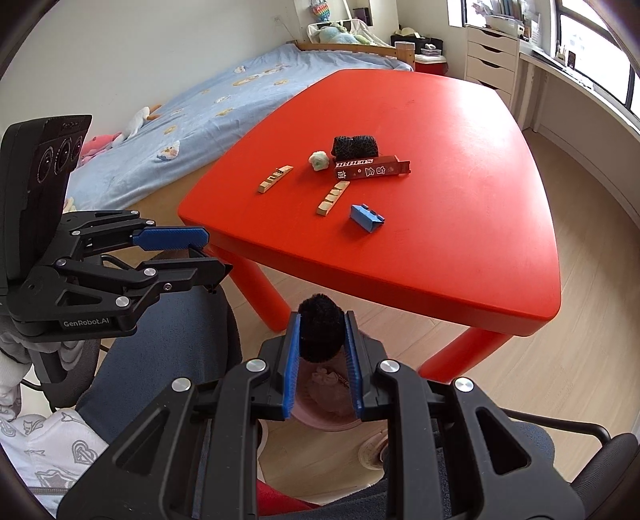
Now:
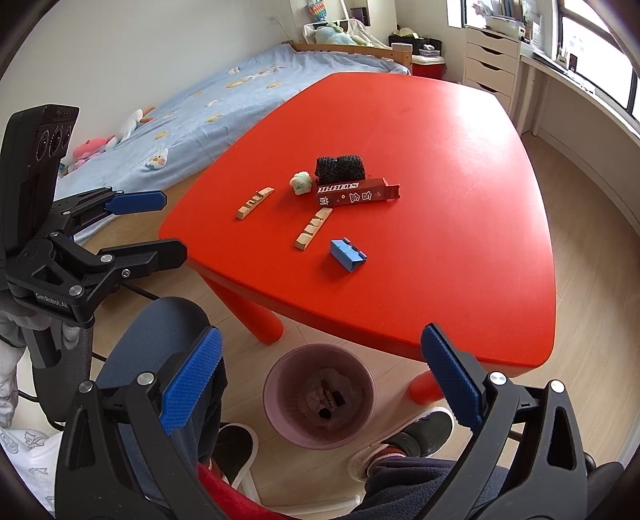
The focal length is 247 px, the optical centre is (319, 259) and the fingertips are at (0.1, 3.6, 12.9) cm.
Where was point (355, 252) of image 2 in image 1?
[373, 215]
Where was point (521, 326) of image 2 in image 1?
[529, 282]
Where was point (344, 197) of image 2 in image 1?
[360, 171]
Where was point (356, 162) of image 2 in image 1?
[370, 141]
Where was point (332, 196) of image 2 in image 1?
[349, 170]
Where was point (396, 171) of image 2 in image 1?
[405, 152]
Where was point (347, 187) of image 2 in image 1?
[363, 163]
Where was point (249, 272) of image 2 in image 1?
[273, 237]
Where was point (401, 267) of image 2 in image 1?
[416, 229]
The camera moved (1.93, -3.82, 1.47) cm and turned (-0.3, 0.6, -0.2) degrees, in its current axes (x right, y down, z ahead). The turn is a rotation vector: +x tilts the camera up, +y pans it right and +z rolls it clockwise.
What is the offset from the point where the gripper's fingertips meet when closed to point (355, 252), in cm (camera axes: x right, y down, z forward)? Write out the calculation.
In image 1: (373, 215)
Lens distortion: small
Corrected for the turn = (373, 215) rotated by (0.3, -0.6, 0.2) degrees = (371, 214)
Disparity in y = 214 − 252 = -38 px
Pixels from centre = 214 − 259 = -45 px
Depth = (focal length × move down − pixels from centre × move ahead) ÷ disparity = (247 × (-3.82) − (-45) × 1.47) ÷ (-38) = (-943.54 − (-66.15)) ÷ (-38) = -877.39 ÷ (-38) = 23.1 cm
Right of the camera = (x − centre x) × depth ÷ focal length = (355 − 319) × 23.1 ÷ 247 = 3.4 cm
Down from the camera = (y − centre y) × depth ÷ focal length = (252 − 259) × 23.1 ÷ 247 = -0.7 cm
Offset = (right, down, depth) − fingertips = (3.4, -0.7, 23.1) − (0.1, 3.6, 12.9) = (3.3, -4.3, 10.2) cm
Is that point where the fingertips would close? no
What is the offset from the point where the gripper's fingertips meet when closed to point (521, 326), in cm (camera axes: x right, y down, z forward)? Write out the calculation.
In image 1: (529, 282)
Lens distortion: too large to triangulate
Depth ≈ 16.0 cm
Right of the camera ≈ 18.0 cm
Down from the camera ≈ 6.0 cm
Offset = (right, down, depth) − fingertips = (18.0, 6.0, 16.0) − (0.1, 3.6, 12.9) = (17.9, 2.4, 3.1) cm
Is that point where the fingertips would close? no
